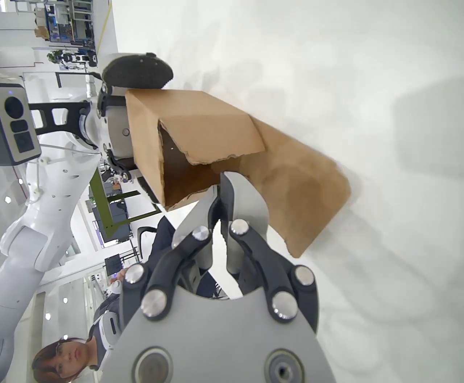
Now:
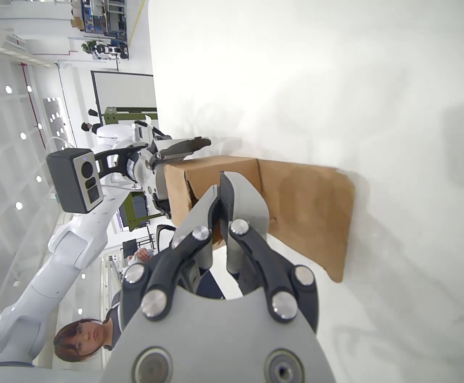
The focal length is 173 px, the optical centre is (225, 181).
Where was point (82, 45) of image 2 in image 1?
[48, 55]
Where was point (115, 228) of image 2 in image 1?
[95, 244]
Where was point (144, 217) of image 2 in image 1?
[123, 221]
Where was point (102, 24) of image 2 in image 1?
[68, 32]
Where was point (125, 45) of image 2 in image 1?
[93, 53]
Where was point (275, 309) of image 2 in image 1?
on the gripper
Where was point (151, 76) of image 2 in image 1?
hidden
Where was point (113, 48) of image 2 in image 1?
[80, 56]
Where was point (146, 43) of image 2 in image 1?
[115, 48]
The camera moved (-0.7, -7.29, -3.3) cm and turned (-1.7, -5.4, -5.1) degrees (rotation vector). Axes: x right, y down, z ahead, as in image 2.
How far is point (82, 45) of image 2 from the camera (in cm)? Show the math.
In image 1: (48, 55)
Lens distortion: too large to triangulate
Estimated depth ≈ 428.4 cm
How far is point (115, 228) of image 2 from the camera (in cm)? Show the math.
In image 1: (95, 244)
Lens distortion: small
Without the rotation = (95, 244) rotated by (1.7, 5.4, 5.1) degrees = (116, 224)
Shift in y = 224 - 228 = -4 px, too small to triangulate
Estimated depth ≈ 572.2 cm
